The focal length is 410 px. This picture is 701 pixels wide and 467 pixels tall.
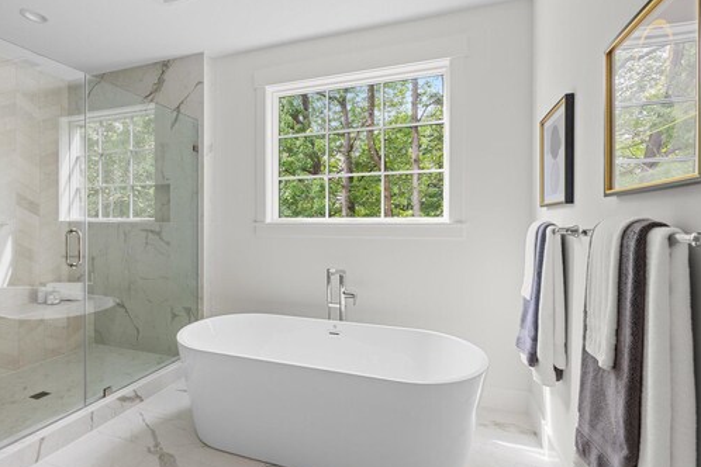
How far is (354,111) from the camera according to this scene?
305 centimetres

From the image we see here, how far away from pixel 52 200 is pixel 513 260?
2.84 meters

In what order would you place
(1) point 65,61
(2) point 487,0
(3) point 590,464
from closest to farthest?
(3) point 590,464 < (2) point 487,0 < (1) point 65,61

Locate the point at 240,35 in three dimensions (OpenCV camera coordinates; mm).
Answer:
(-810, -1438, 2847)

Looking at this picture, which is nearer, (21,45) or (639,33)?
(639,33)

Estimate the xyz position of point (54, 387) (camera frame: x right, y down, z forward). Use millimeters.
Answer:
(-1775, 921, 2286)

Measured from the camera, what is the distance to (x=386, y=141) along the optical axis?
2.99 m

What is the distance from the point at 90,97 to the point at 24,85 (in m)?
0.35

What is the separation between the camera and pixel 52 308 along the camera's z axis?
7.63 ft

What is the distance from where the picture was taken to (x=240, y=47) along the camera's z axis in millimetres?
3028

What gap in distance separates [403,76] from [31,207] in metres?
2.50

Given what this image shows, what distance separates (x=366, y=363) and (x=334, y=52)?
7.10 ft

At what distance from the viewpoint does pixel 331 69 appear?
2917 mm

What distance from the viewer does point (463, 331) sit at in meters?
2.74

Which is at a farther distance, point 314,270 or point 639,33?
point 314,270

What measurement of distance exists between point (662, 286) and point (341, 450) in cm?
149

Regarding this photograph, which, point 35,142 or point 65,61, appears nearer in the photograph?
point 35,142

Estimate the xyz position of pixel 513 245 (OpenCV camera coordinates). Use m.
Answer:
(1.00, 0.07, 2.64)

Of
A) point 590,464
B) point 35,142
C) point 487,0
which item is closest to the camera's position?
point 590,464

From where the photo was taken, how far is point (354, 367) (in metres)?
2.61

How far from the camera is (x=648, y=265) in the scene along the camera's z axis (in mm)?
909

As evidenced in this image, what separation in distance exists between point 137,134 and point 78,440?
6.32 ft

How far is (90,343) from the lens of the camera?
2473mm
